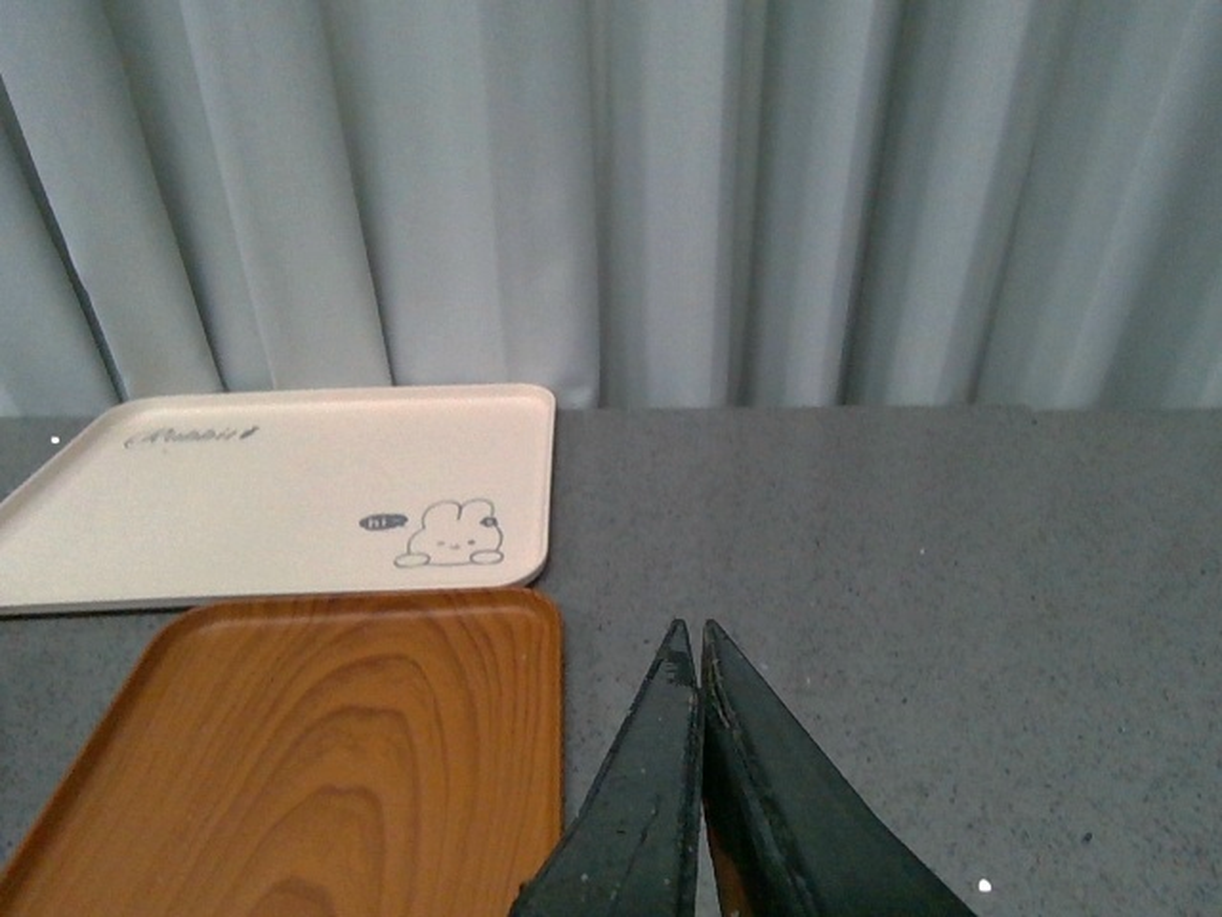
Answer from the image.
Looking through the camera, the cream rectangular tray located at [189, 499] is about 21.5 inches away.
